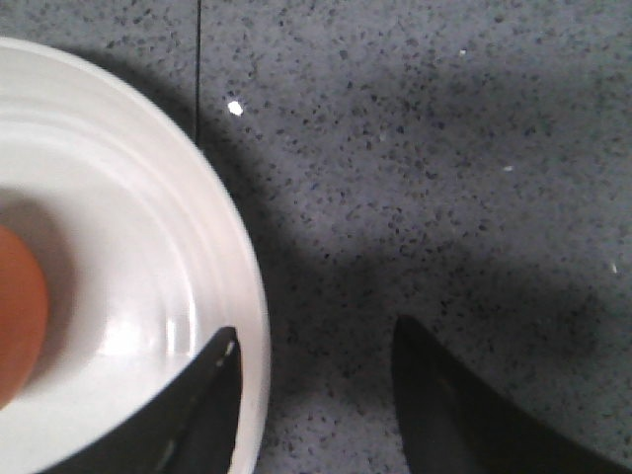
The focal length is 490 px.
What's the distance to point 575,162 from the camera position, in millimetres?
175 millimetres
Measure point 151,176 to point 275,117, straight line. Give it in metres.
0.049 metres
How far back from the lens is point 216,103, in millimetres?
180 millimetres
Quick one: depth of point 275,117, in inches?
7.0 inches
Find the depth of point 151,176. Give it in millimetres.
172 millimetres
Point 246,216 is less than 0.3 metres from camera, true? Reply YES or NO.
YES
